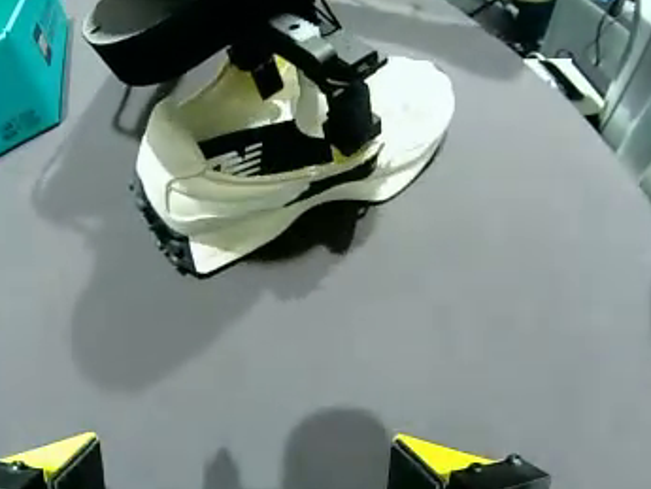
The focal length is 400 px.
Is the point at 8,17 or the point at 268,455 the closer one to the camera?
the point at 268,455

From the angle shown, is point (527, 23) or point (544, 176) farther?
point (527, 23)

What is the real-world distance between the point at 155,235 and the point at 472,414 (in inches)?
10.54

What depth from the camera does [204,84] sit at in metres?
0.41

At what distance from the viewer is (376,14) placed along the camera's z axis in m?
0.52

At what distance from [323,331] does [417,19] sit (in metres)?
0.49

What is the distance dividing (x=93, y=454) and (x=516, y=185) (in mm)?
383

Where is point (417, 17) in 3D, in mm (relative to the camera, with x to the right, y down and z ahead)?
(149, -343, 524)

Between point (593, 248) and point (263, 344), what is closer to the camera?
point (263, 344)

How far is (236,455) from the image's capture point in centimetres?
21.9

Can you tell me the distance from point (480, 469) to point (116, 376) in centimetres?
24.8

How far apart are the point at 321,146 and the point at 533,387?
0.770 ft

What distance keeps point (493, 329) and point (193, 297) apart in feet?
0.73

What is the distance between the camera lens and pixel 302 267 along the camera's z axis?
293 millimetres

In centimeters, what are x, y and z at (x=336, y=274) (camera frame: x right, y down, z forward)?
(0.8, 2.2, 29.1)

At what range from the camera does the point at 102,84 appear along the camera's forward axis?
0.42 meters

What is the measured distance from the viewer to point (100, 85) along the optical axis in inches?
16.47

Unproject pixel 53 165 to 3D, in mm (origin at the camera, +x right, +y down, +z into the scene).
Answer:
(-279, -94, 345)

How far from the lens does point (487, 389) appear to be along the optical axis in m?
0.25

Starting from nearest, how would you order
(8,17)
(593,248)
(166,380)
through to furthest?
(166,380) → (593,248) → (8,17)

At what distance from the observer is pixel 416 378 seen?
0.832 feet

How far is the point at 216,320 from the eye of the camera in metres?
0.27

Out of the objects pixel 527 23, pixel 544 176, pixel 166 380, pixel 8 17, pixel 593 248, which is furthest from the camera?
pixel 527 23
